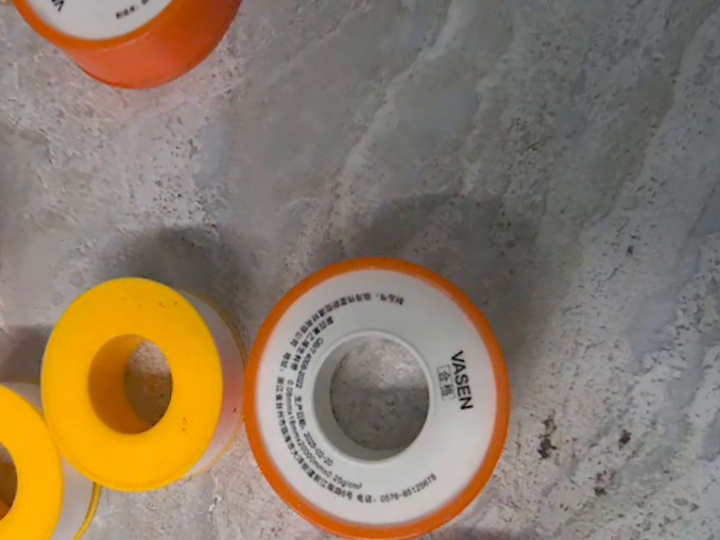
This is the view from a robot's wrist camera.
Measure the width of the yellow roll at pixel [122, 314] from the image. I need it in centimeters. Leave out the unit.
5.9
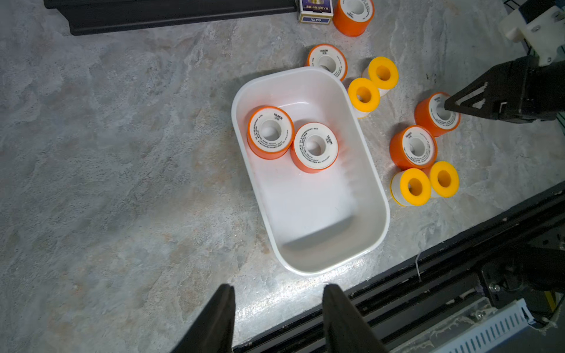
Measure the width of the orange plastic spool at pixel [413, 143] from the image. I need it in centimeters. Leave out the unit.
7.8
